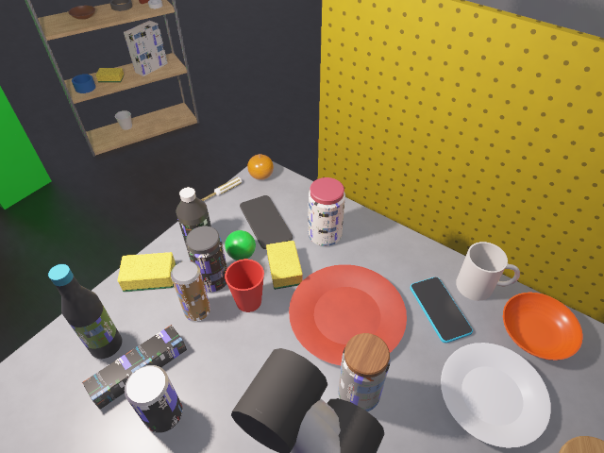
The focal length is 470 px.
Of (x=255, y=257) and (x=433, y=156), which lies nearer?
(x=255, y=257)

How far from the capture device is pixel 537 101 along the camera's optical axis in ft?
3.414

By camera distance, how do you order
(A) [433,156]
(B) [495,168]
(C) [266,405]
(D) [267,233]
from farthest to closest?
(A) [433,156] > (B) [495,168] > (D) [267,233] > (C) [266,405]

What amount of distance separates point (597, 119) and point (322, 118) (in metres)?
0.770

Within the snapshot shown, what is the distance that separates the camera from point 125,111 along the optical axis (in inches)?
103.02

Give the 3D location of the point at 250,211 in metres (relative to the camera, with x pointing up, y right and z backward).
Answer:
(0.035, -0.124, -1.136)

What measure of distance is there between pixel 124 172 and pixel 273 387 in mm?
2101

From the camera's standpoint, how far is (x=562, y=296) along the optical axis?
1333 mm

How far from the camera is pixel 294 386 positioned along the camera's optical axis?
559 millimetres

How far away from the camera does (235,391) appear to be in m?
0.846

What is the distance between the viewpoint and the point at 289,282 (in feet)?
3.229

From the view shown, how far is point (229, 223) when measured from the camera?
1.123 meters

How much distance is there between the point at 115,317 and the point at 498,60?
39.02 inches

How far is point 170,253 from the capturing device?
1.010 metres

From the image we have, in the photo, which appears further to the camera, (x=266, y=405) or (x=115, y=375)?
(x=115, y=375)

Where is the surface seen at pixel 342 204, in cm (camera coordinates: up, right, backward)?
(4.7, 8.5, -98.8)

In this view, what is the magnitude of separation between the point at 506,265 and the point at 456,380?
0.805ft

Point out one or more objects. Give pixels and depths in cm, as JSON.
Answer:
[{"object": "jar", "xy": [326, 211], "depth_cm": 98.2}, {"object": "mug", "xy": [480, 279], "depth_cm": 91.9}]
